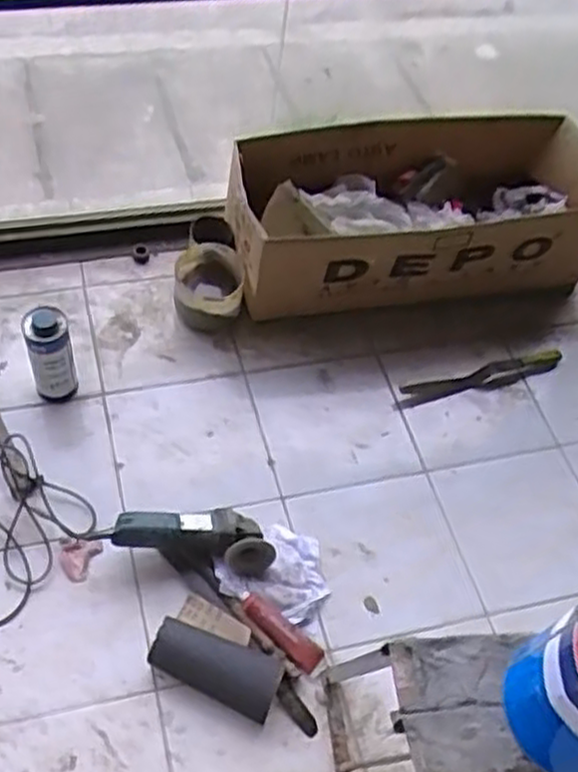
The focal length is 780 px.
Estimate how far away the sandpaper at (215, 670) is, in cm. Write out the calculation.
Edge pixels: (153, 640), (275, 694)
True size ≈ 21.9 cm
Apparent size = √((275 - 153)² + (694 - 640)²) = 133 px
Distance from the camera = focal length · true size / apparent size = 780 · 21.9 / 133 = 128.4 cm
